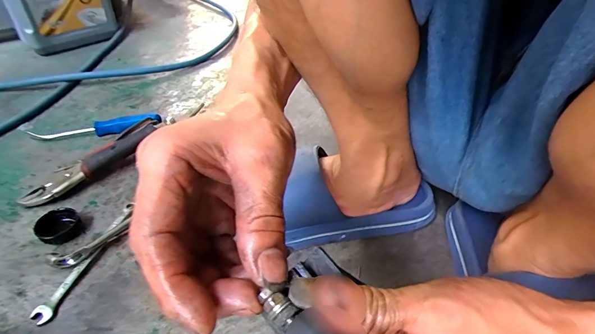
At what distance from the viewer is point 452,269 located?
385 mm

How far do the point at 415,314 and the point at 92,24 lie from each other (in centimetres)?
97.4

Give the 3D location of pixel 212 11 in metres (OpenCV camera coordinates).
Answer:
(-0.264, -0.484, 1.076)

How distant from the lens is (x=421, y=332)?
0.14 meters

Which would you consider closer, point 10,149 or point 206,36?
point 10,149

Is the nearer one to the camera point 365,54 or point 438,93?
point 365,54

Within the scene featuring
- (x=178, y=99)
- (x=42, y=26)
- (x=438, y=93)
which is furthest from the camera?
(x=42, y=26)

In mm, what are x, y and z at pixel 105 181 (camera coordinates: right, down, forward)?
(-265, 20, 478)

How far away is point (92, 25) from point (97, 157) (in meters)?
0.55

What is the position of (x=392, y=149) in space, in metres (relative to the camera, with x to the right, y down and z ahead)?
(0.095, -0.018, 0.349)

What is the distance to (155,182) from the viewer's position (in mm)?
152

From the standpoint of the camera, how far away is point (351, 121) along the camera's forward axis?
312mm

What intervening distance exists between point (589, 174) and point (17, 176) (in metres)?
0.61

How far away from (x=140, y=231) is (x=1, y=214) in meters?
0.42

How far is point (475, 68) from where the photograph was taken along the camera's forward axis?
0.24 meters

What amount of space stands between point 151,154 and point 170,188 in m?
0.02

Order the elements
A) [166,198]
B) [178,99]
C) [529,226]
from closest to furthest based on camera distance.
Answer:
[166,198] < [529,226] < [178,99]

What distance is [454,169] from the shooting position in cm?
32.3

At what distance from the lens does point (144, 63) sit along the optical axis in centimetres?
78.3

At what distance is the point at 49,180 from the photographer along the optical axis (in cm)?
45.7

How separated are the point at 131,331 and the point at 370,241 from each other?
26.6 centimetres

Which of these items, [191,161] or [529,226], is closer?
[191,161]

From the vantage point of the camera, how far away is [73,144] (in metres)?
0.54
